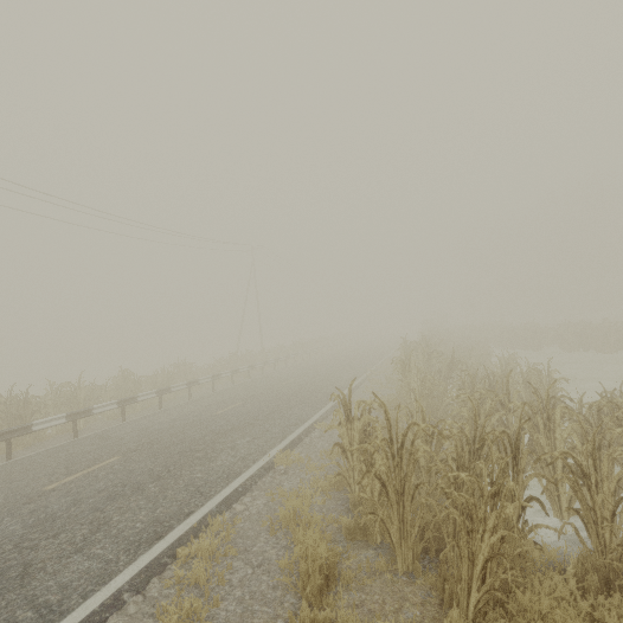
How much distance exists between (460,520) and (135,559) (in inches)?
158

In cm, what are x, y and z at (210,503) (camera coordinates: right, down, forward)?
(-164, 315, 634)

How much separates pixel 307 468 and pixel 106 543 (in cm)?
369

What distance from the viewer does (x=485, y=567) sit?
3633 mm

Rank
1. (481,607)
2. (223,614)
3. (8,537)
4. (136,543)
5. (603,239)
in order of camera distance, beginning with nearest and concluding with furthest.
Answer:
(481,607), (223,614), (136,543), (8,537), (603,239)

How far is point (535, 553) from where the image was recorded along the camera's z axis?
3.76m

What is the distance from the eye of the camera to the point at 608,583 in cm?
384

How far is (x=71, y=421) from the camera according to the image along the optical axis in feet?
40.7

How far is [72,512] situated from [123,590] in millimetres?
2583

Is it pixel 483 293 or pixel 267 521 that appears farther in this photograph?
pixel 483 293

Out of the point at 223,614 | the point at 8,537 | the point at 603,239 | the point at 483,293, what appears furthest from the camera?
the point at 483,293

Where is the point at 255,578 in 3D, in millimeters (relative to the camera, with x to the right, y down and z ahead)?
(-650, 3131, 4558)

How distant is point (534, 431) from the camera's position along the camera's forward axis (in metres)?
5.70

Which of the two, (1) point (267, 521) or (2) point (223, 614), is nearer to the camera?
(2) point (223, 614)

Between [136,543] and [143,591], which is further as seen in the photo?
[136,543]

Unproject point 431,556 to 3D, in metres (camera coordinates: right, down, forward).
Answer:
(1.45, 2.94, 4.61)

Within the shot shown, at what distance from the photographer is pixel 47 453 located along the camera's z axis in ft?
34.5

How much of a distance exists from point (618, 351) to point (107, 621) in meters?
27.1

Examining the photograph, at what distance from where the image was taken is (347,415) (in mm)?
6087
